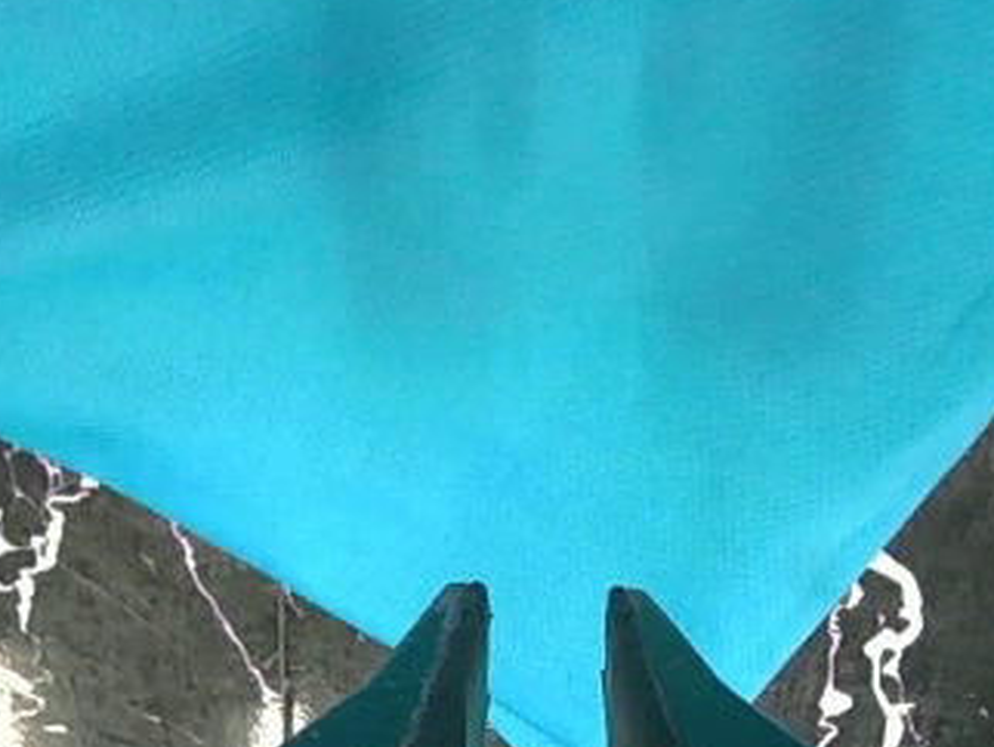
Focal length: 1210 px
end effector tip to the teal cloth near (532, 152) distance (cm): 7.7
